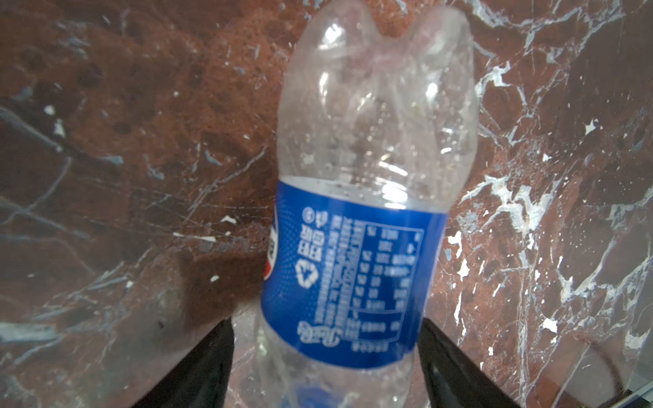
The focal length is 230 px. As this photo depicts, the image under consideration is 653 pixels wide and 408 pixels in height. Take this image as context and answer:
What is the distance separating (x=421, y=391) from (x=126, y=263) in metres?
0.192

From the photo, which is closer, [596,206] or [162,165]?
[162,165]

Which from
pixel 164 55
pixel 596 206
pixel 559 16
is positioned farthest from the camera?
pixel 596 206

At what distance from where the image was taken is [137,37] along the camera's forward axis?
7.8 centimetres

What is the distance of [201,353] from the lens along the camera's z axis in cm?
7.5

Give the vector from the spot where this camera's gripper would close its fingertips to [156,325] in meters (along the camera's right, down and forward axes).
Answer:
(-0.071, -0.003, 0.003)

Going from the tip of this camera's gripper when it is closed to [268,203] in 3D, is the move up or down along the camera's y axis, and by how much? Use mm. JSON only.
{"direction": "up", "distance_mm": 51}

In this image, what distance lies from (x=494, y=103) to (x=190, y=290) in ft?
0.609

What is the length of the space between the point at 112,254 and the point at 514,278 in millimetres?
243

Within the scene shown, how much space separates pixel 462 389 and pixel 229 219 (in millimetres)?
97

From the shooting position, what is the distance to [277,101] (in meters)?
0.097

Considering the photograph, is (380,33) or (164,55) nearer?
(164,55)

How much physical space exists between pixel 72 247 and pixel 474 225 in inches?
7.86

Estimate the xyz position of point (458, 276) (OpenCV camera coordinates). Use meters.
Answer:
(0.089, 0.046, 0.152)

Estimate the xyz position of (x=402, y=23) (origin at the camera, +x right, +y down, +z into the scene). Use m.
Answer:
(0.037, -0.080, 0.108)

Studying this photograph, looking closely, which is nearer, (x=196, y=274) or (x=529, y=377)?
(x=196, y=274)

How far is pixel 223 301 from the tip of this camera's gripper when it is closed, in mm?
48

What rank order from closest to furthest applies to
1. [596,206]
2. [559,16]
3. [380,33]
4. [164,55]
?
[164,55]
[380,33]
[559,16]
[596,206]

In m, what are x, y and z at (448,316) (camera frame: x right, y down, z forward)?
(0.084, 0.072, 0.156)

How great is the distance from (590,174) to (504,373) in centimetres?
16.6

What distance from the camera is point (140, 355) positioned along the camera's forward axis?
0.097 meters

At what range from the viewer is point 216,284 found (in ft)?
0.334

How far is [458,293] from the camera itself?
0.155 metres

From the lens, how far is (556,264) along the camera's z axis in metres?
0.188

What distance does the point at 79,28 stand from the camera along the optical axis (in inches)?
2.89

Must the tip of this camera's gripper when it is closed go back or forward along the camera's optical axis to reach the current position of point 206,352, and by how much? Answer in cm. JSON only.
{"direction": "back", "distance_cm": 1.9}

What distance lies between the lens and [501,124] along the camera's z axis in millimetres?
140
